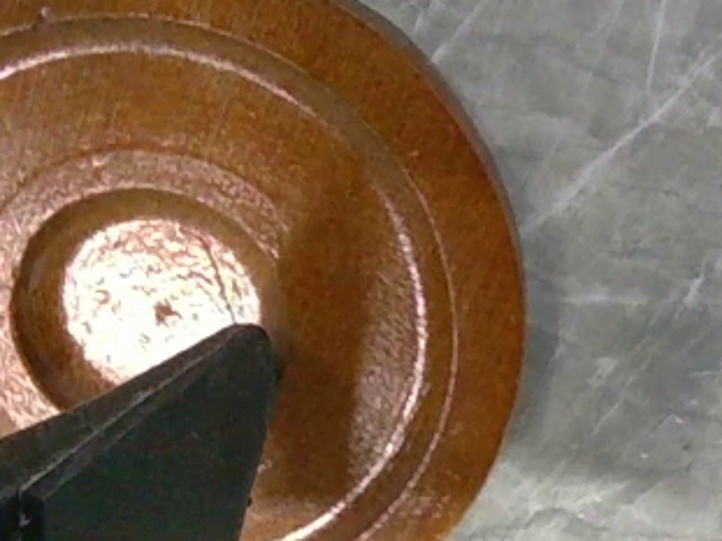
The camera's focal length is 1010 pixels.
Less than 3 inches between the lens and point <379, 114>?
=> no
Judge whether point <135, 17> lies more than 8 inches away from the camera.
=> no
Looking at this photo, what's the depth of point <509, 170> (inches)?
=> I'd say 5.9 inches.
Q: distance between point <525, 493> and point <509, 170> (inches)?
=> 2.1 inches or so.
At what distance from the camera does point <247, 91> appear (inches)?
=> I'd estimate 5.7 inches.
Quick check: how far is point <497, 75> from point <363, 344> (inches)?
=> approx 1.8 inches
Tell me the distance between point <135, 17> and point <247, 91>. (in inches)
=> 0.7 inches or so.
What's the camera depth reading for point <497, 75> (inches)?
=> I'd estimate 5.8 inches.
